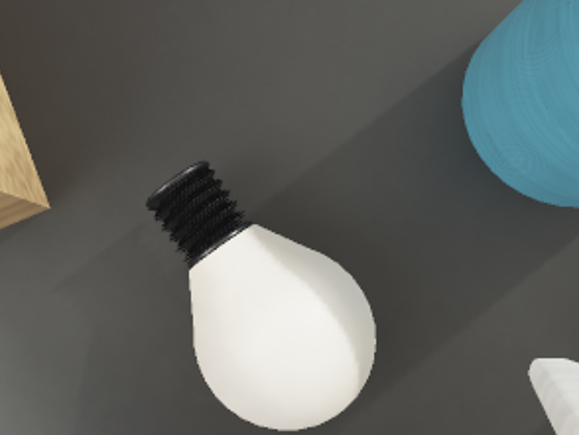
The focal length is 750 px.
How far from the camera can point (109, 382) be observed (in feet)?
0.40

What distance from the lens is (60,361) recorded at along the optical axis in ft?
0.40

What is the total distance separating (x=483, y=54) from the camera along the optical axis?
0.12 meters

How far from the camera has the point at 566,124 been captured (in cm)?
9.5

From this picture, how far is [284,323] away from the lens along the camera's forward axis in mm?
98

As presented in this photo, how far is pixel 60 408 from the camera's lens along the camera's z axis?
120mm

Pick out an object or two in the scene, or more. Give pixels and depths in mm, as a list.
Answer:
- bulb [266, 310]: 98 mm

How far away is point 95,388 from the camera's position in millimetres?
121

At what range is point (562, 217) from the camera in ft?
0.42
